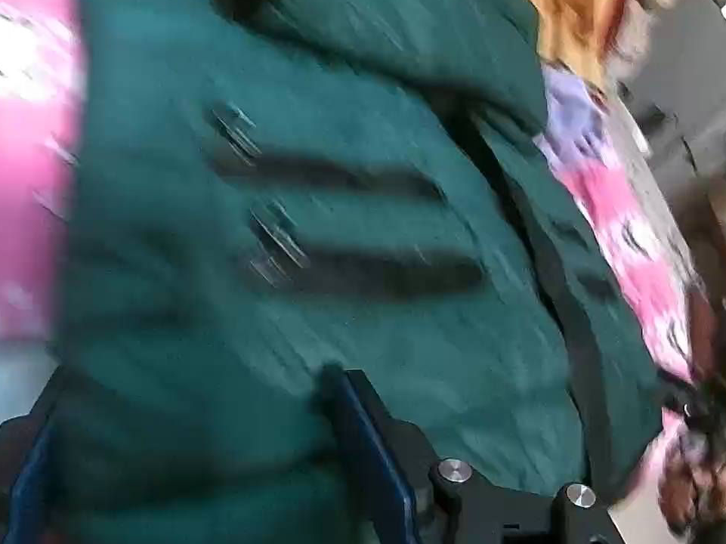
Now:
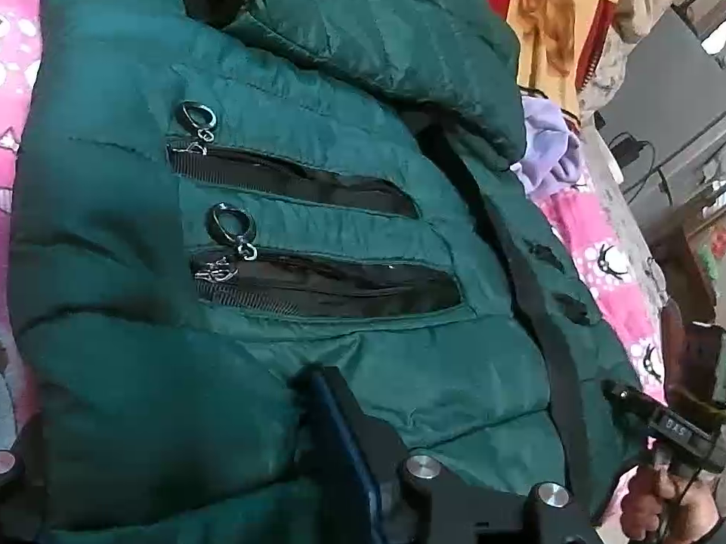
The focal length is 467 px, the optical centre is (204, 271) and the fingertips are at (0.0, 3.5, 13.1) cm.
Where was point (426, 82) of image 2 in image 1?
[449, 66]
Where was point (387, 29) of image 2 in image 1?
[409, 16]
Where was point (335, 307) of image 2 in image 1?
[368, 296]
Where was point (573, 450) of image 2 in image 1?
[593, 425]
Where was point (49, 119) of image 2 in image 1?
[93, 126]
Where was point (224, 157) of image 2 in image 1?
[256, 154]
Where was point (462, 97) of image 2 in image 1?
[485, 78]
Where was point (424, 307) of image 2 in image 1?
[449, 289]
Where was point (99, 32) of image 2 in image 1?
[131, 36]
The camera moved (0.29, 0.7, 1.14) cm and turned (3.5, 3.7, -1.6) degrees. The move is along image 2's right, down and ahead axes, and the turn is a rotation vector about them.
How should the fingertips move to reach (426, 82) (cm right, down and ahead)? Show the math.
In image 1: (449, 66)
Lens distortion: too large to triangulate
Depth by eye ~ 23.8 cm
Right of the camera ~ 13.2 cm
Down from the camera ~ -11.2 cm
Offset = (right, down, depth) - fingertips = (13.2, -11.2, 23.8) - (0.0, 3.5, 13.1) = (13.2, -14.7, 10.7) cm
Between the fingers? no
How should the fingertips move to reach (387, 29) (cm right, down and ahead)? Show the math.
In image 1: (409, 16)
Lens distortion: too large to triangulate
Depth by eye ~ 22.5 cm
Right of the camera ~ 10.4 cm
Down from the camera ~ -13.7 cm
Offset = (right, down, depth) - fingertips = (10.4, -13.7, 22.5) - (0.0, 3.5, 13.1) = (10.4, -17.2, 9.4) cm
Between the fingers? no
